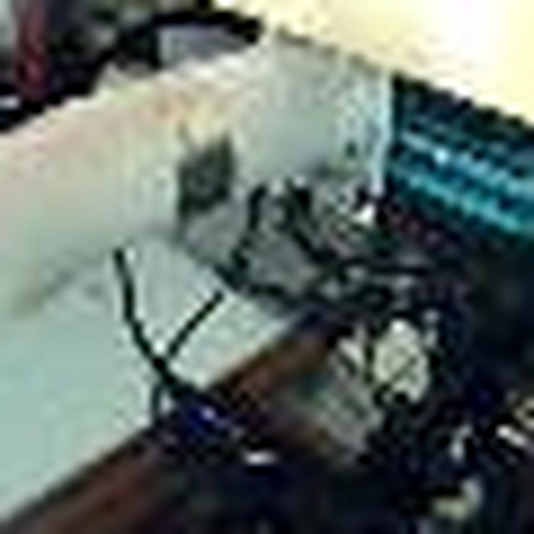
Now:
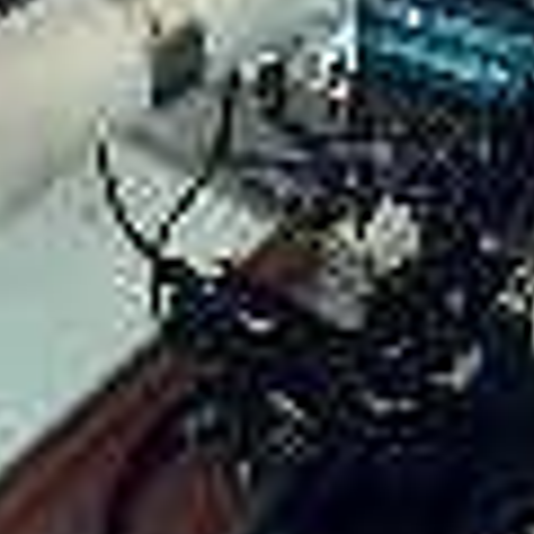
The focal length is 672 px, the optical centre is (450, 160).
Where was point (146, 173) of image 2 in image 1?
[163, 280]
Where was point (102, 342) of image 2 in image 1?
[94, 429]
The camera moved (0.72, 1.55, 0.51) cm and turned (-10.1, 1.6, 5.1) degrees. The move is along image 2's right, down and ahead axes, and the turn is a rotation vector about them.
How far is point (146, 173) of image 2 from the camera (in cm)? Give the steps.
Same point in image 1: (163, 280)
Lens distortion: too large to triangulate
Depth by eye ≈ 205.9 cm
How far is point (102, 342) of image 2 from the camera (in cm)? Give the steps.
Same point in image 1: (94, 429)
Lens distortion: too large to triangulate
Depth by eye ≈ 157.8 cm
